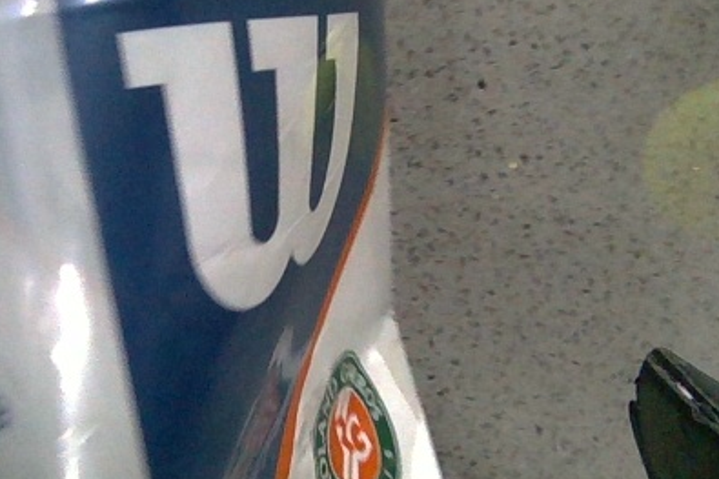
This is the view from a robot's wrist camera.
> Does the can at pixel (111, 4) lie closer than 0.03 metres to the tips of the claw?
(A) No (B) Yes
A
